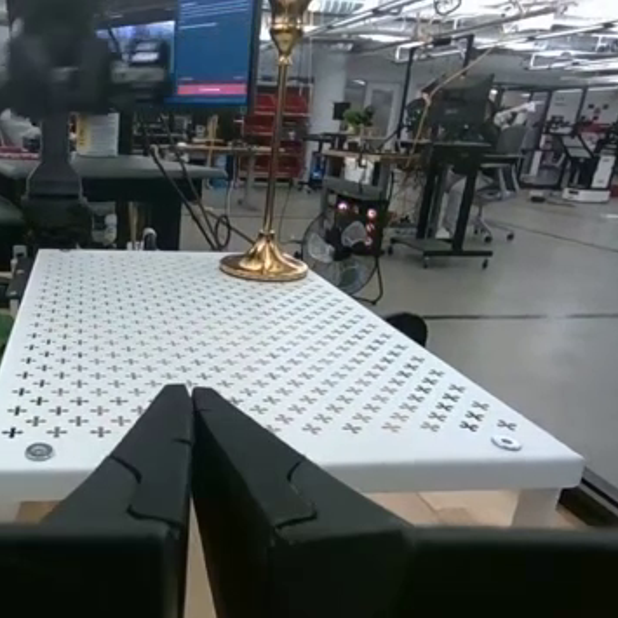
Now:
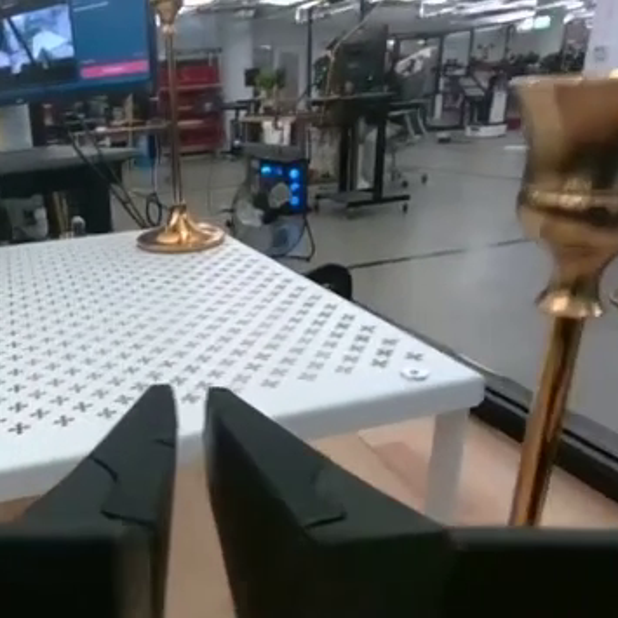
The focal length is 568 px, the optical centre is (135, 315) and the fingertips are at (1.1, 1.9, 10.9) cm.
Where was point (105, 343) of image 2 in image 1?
[185, 361]
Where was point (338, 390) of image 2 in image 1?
[424, 447]
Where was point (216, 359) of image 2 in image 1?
[297, 394]
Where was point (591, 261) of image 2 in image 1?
out of view
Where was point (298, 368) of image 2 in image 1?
[382, 417]
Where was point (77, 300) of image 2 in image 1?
[158, 313]
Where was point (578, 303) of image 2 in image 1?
out of view
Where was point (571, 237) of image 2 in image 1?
out of view
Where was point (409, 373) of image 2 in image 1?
[501, 441]
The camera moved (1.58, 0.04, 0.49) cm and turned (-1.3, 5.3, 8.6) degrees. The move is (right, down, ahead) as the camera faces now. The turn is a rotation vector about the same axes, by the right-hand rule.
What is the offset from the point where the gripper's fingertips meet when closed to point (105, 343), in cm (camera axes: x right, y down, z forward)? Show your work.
In image 1: (185, 361)
Lens distortion: small
Without the rotation = (185, 361) rotated by (1.3, -5.3, -8.6) degrees = (138, 344)
Parallax in x = 138 - 105 = 33 px
Pixels from centre = 138 - 135 = 3 px
Depth = (focal length · move right - pixels from centre · move ahead) / parallax = (568 · 1.58 - 3 · 0.49) / 33 = (897.44 - 1.47) / 33 = 895.97 / 33 = 27.2 cm
Right of the camera = (x - centre x) · depth / focal length = (105 - 135) · 27.2 / 568 = -1.4 cm
Down from the camera = (y - centre y) · depth / focal length = (343 - 315) · 27.2 / 568 = 1.3 cm
Offset = (right, down, depth) - fingertips = (-1.4, 1.3, 27.2) - (1.1, 1.9, 10.9) = (-2.5, -0.6, 16.3) cm
Between the fingers? no
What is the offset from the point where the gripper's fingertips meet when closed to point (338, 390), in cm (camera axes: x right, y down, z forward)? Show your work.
In image 1: (424, 447)
Lens distortion: small
Without the rotation = (424, 447) rotated by (1.3, -5.3, -8.6) degrees = (374, 390)
Parallax in x = 374 - 338 = 36 px
Pixels from centre = 374 - 135 = 239 px
Depth = (focal length · move right - pixels from centre · move ahead) / parallax = (568 · 1.58 - 239 · 0.49) / 36 = (897.44 - 117.11) / 36 = 780.33 / 36 = 21.7 cm
Right of the camera = (x - centre x) · depth / focal length = (338 - 135) · 21.7 / 568 = 7.8 cm
Down from the camera = (y - centre y) · depth / focal length = (390 - 315) · 21.7 / 568 = 2.9 cm
Offset = (right, down, depth) - fingertips = (7.8, 2.9, 21.7) - (1.1, 1.9, 10.9) = (6.7, 1.0, 10.8) cm
Between the fingers? no
